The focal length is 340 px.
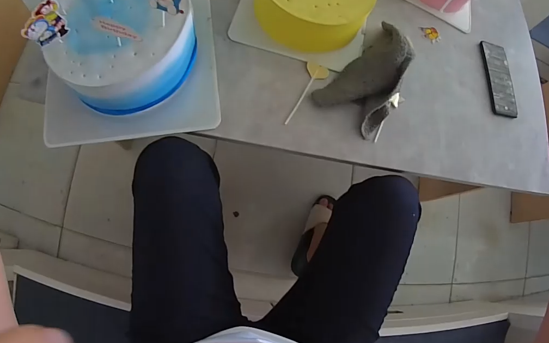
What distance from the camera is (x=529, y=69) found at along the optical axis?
0.562 metres

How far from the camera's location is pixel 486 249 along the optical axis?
1011 mm

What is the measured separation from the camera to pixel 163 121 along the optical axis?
1.430 feet

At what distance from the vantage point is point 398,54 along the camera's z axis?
1.462 ft

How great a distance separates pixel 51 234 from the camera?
2.663 ft

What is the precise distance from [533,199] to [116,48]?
1490 mm

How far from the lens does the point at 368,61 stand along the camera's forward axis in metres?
0.466

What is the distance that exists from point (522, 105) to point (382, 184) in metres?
0.375

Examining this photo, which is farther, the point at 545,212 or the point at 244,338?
the point at 545,212

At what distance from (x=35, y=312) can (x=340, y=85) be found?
28.65 inches

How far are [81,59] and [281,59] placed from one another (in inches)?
11.17

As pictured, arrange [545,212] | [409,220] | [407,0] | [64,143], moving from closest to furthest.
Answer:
[64,143], [409,220], [407,0], [545,212]

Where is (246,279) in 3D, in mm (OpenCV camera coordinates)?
(-73, 293, 873)

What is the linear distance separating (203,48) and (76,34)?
0.190 metres

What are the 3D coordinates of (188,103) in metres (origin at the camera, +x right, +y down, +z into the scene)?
(-0.119, -0.093, 0.445)

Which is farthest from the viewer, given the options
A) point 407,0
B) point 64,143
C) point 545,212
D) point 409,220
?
point 545,212

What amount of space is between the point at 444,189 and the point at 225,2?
0.876 m

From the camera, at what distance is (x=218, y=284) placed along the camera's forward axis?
0.447m

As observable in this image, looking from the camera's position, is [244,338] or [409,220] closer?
[244,338]

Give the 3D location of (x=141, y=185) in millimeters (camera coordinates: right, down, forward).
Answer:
(-177, 21, 425)

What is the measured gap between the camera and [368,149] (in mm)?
476

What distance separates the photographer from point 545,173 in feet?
1.728

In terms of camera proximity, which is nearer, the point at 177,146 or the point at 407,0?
the point at 177,146
